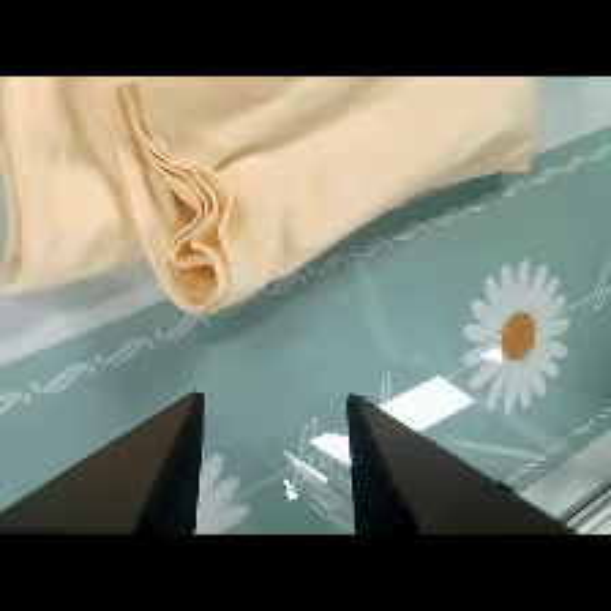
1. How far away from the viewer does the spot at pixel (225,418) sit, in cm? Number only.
39.2
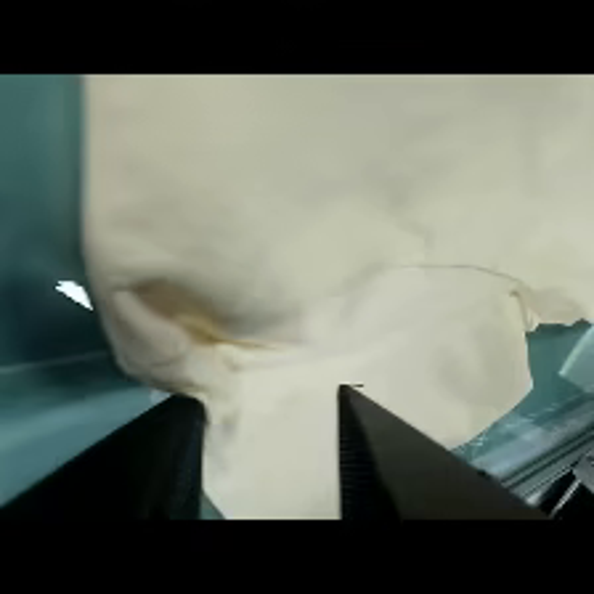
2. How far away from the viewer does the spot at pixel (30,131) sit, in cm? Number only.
11.0
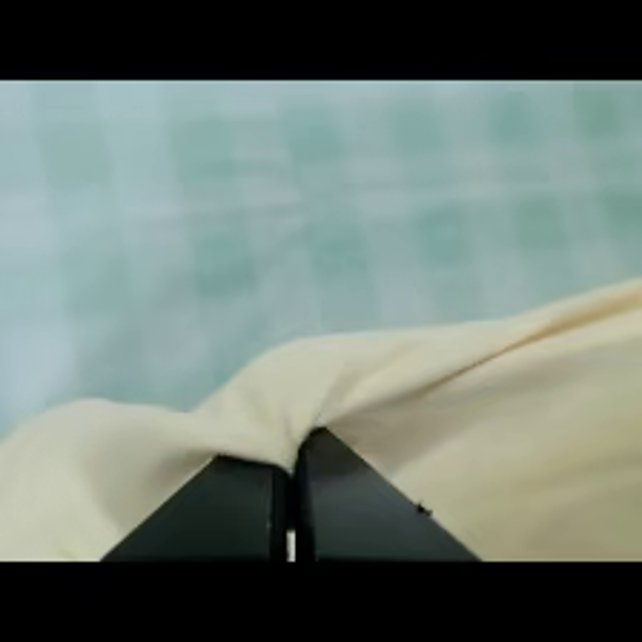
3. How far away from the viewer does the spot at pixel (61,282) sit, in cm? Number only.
40.8
